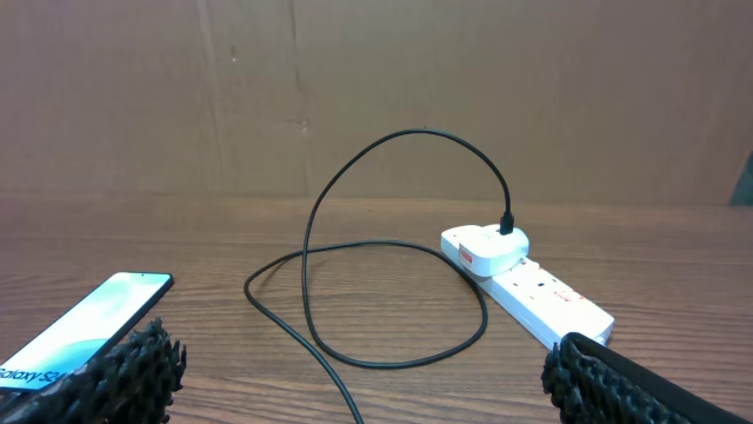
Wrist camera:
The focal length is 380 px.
the phone at <79, 337> depth estimate: 35 cm.
L/R of the phone at <79, 337> w.r.t. gripper: Left.
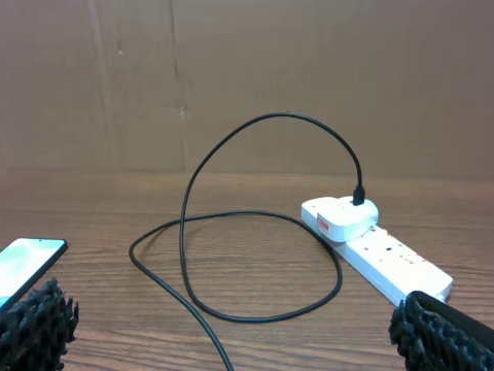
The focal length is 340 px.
the phone at <1, 281> depth estimate: 37 cm.
L/R of the phone at <1, 281> w.r.t. gripper: Left.
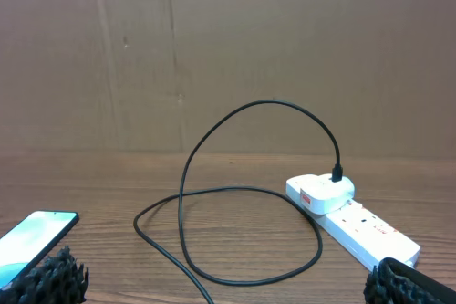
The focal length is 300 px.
the phone at <20, 249> depth estimate: 37 cm.
L/R of the phone at <20, 249> w.r.t. gripper: Left.
